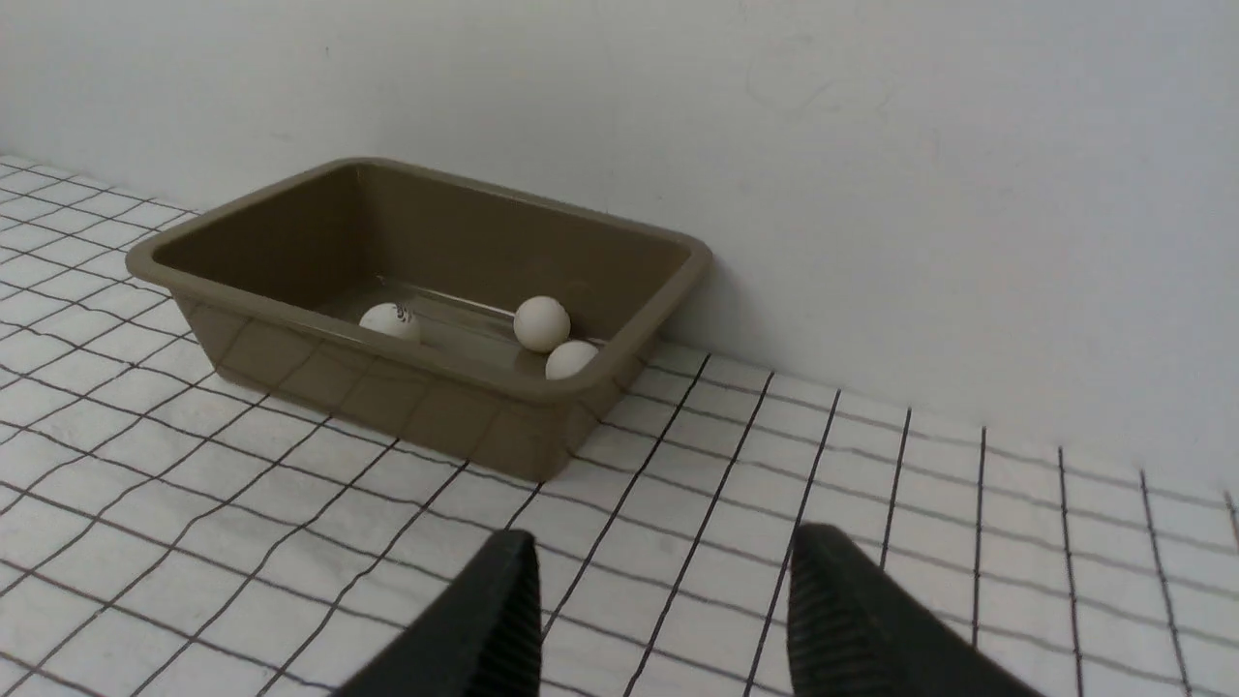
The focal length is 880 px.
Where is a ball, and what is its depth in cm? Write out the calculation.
Pixel: (539, 322)
Edges: (521, 344), (560, 304)
Size in the image = √((560 − 521)² + (344 − 304)²) = 56 px
Actual size ≈ 4.0 cm
Distance = focal length × actual size / size in the image = 880 × 4.0 / 56 = 62.9 cm
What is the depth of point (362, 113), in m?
0.681
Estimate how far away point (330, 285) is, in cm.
66.8
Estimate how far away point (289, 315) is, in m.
0.482
